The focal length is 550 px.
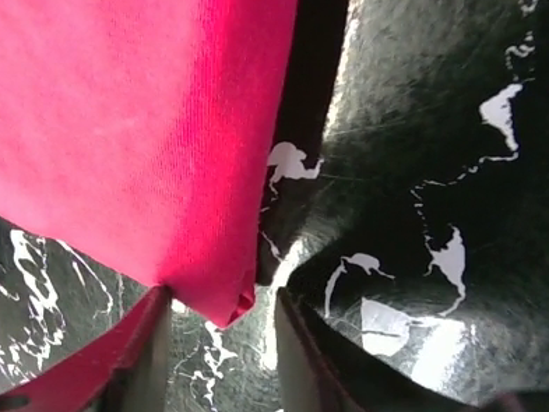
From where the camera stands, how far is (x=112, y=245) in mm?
147

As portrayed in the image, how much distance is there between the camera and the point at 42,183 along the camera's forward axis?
0.15 meters

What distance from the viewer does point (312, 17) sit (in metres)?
0.11

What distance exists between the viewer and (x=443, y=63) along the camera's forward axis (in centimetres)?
9.9

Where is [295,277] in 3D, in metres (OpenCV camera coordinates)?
(0.005, 0.019, 0.145)

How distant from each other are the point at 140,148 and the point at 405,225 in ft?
0.20

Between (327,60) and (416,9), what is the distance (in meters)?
0.02

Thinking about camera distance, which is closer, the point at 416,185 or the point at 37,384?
the point at 37,384

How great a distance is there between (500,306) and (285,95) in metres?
0.06

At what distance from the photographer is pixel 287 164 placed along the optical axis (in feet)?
0.42

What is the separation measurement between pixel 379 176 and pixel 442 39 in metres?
0.03

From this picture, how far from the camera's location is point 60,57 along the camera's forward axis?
12.1 cm

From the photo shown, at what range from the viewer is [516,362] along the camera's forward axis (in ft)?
0.40

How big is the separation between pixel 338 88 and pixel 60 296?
0.549 ft

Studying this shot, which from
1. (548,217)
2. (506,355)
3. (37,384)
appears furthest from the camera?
(506,355)

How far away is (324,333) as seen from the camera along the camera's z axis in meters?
0.11

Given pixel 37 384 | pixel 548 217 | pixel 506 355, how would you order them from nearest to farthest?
pixel 37 384 → pixel 548 217 → pixel 506 355

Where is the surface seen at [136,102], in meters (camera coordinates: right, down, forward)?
(-0.030, -0.022, 0.116)

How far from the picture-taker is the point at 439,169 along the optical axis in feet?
0.36

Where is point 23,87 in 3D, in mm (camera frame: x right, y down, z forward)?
(-63, -30, 133)

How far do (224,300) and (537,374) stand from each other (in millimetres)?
73

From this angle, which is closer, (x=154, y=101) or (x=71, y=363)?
(x=71, y=363)
